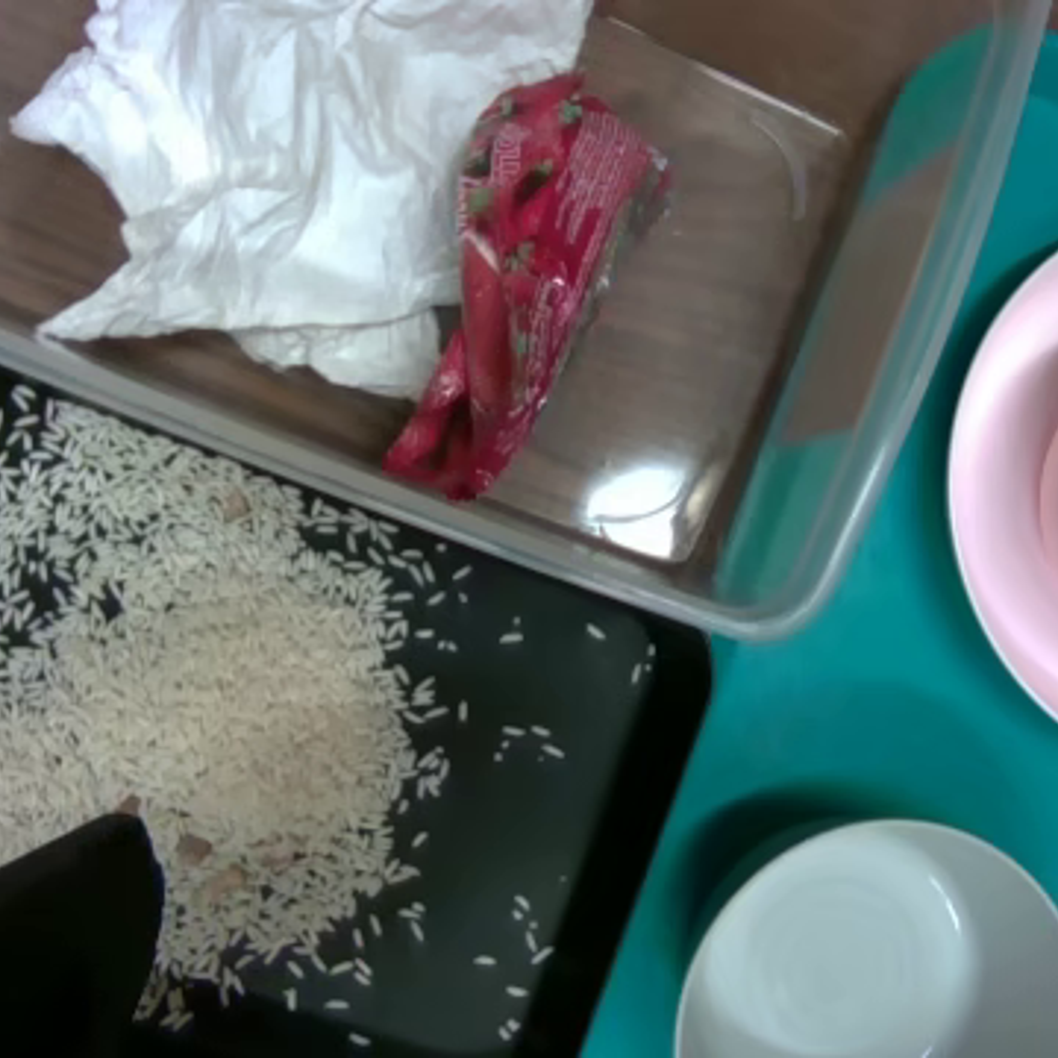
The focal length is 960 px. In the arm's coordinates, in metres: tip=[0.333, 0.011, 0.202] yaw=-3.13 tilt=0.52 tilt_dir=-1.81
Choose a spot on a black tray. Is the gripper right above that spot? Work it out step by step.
Black tray: pixel (542, 827)
Going straight down, the gripper lands at: (525, 667)
Gap right in the image ≈ 0.005 m
Gap up in the image ≈ -0.050 m
Image right, in the arm's axes = (cos(yaw), sin(yaw)) = (cos(-3.13), sin(-3.13)) = (-1.000, -0.012)
Image up, in the arm's axes = (-sin(yaw), cos(yaw)) = (0.012, -1.000)
Move = gap right · image right + gap up · image up = 0.005 · (-1.000, -0.012) + (-0.050) · (0.012, -1.000) = (-0.006, 0.050) m
Goal = tip + move = (0.333, 0.011) + (-0.006, 0.050) = (0.327, 0.061) m
Length of the move = √((-0.006)² + 0.050²) = 0.050 m
Lined up (within 0.02 m)? 0.050 ≥ 0.02, so no
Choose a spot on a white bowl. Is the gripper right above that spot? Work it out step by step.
White bowl: pixel (883, 953)
Going straight down, the gripper lands at: (525, 667)
Gap right in the image ≈ 0.116 m
Gap up in the image ≈ -0.093 m
Image right, in the arm's axes = (cos(yaw), sin(yaw)) = (cos(-3.13), sin(-3.13)) = (-1.000, -0.012)
Image up, in the arm's axes = (-sin(yaw), cos(yaw)) = (0.012, -1.000)
Move = gap right · image right + gap up · image up = 0.116 · (-1.000, -0.012) + (-0.093) · (0.012, -1.000) = (-0.117, 0.092) m
Goal = tip + move = (0.333, 0.011) + (-0.117, 0.092) = (0.216, 0.103) m
Length of the move = √((-0.117)² + 0.092²) = 0.149 m
Lined up (within 0.02 m)? 0.149 ≥ 0.02, so no
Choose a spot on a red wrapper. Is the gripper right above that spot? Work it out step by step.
Red wrapper: pixel (562, 171)
Going straight down, the gripper lands at: (525, 667)
Gap right in the image ≈ 0.006 m
Gap up in the image ≈ 0.139 m
Image right, in the arm's axes = (cos(yaw), sin(yaw)) = (cos(-3.13), sin(-3.13)) = (-1.000, -0.012)
Image up, in the arm's axes = (-sin(yaw), cos(yaw)) = (0.012, -1.000)
Move = gap right · image right + gap up · image up = 0.006 · (-1.000, -0.012) + 0.139 · (0.012, -1.000) = (-0.004, -0.139) m
Goal = tip + move = (0.333, 0.011) + (-0.004, -0.139) = (0.329, -0.128) m
Length of the move = √((-0.004)² + (-0.139)²) = 0.139 m
Lined up (within 0.02 m)? 0.139 ≥ 0.02, so no
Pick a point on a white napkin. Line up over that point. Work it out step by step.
White napkin: pixel (268, 116)
Going straight down, the gripper lands at: (525, 667)
Gap right in the image ≈ -0.074 m
Gap up in the image ≈ 0.154 m
Image right, in the arm's axes = (cos(yaw), sin(yaw)) = (cos(-3.13), sin(-3.13)) = (-1.000, -0.012)
Image up, in the arm's axes = (-sin(yaw), cos(yaw)) = (0.012, -1.000)
Move = gap right · image right + gap up · image up = -0.074 · (-1.000, -0.012) + 0.154 · (0.012, -1.000) = (0.076, -0.153) m
Goal = tip + move = (0.333, 0.011) + (0.076, -0.153) = (0.409, -0.142) m
Length of the move = √(0.076² + (-0.153)²) = 0.171 m
Lined up to begin with (within 0.02 m)? 0.171 ≥ 0.02, so no
